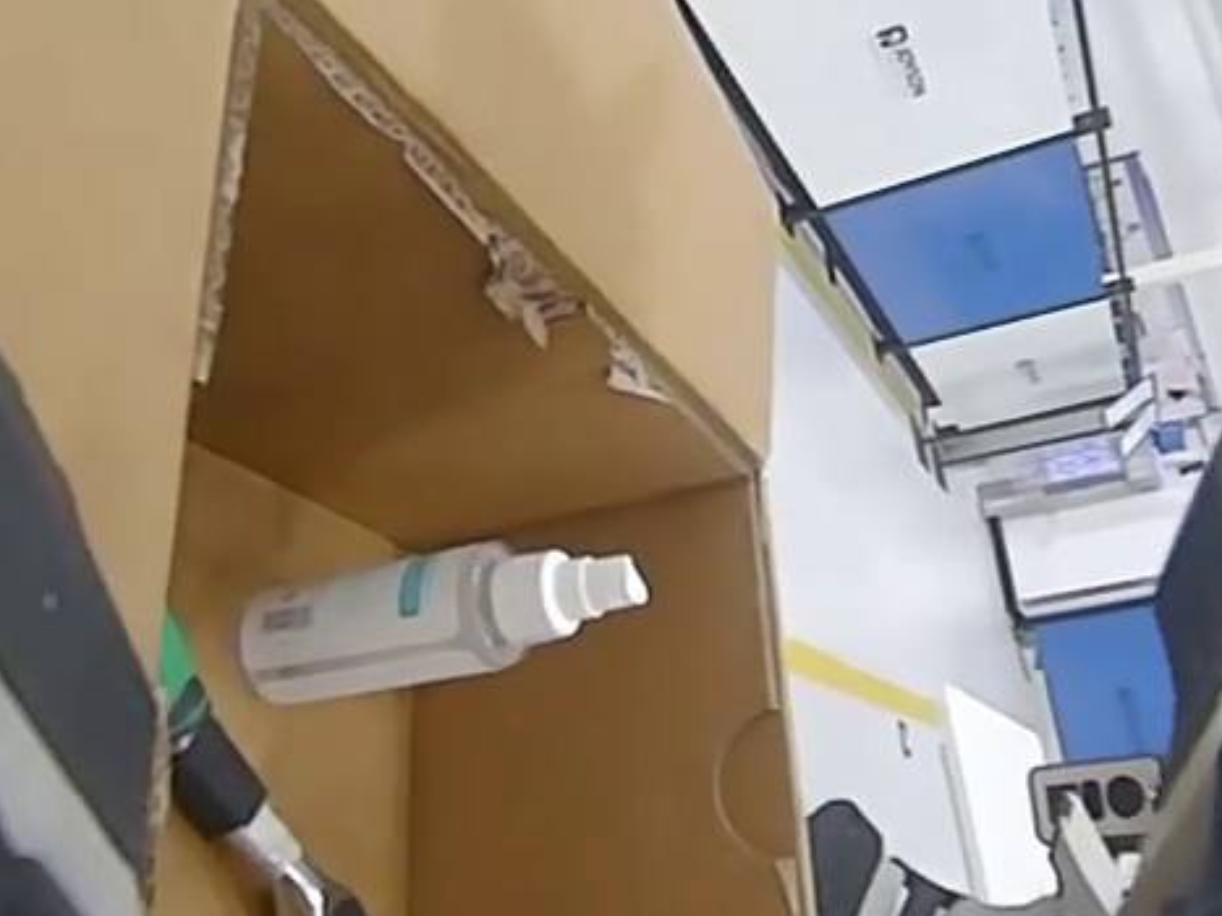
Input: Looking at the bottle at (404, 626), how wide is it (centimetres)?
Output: That'd be about 4.0 centimetres.
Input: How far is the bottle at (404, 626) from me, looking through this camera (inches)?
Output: It's roughly 15.1 inches from the lens.
